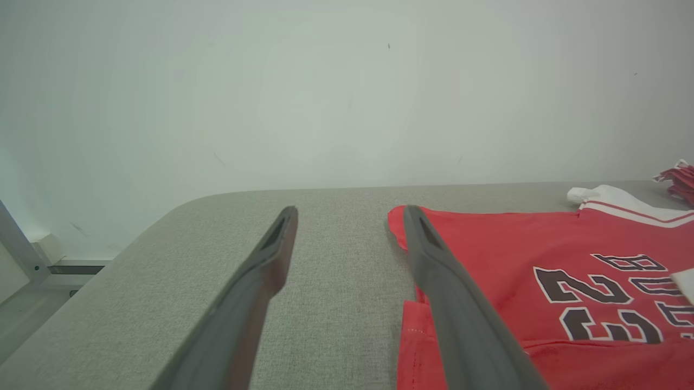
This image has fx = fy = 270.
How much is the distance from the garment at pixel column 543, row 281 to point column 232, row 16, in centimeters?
67.2 cm
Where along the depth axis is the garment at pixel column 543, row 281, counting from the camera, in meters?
0.264 m
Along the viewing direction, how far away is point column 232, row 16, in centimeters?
50.9 cm
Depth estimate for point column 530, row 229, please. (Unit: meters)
0.343 m
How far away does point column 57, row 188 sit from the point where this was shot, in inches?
26.0 in
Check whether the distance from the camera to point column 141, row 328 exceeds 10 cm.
Yes
